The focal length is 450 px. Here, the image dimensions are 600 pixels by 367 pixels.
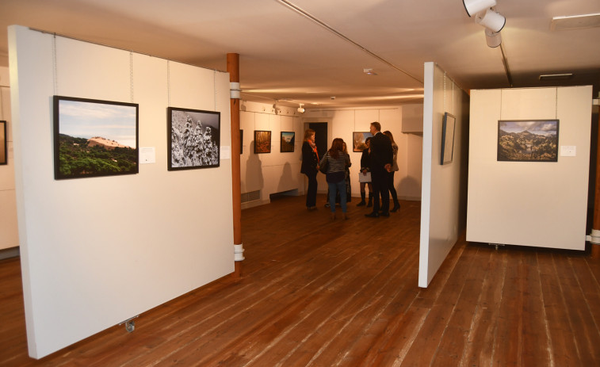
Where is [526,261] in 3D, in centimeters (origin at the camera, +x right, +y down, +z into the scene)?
(331, 115, 651)

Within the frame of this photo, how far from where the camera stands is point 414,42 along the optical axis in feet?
16.6

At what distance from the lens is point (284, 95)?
10867 mm

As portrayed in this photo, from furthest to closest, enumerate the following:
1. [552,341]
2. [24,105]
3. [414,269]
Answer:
[414,269] → [552,341] → [24,105]

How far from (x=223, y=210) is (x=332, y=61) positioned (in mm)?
2577

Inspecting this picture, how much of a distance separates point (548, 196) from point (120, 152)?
6.16m

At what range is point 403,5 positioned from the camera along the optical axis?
12.0 feet

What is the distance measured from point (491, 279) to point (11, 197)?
682 centimetres

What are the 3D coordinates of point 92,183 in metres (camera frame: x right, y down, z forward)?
(-1.76, 0.00, 3.77)

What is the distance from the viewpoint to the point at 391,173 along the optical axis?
1067 cm

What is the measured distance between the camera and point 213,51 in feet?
18.5

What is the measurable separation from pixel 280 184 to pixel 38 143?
10.1m

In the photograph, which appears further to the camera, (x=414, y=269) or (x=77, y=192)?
(x=414, y=269)

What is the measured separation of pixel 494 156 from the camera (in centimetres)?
710

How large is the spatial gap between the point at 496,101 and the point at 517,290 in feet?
10.3

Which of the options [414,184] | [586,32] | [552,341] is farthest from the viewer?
[414,184]

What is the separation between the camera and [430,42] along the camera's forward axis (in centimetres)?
507

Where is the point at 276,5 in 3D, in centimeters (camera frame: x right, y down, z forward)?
(-20, -148, 371)

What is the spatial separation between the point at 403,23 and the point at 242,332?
3.25 metres

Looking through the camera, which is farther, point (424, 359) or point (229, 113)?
point (229, 113)

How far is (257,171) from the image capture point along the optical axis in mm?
12164

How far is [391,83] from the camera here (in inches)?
335

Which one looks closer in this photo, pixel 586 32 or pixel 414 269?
pixel 586 32
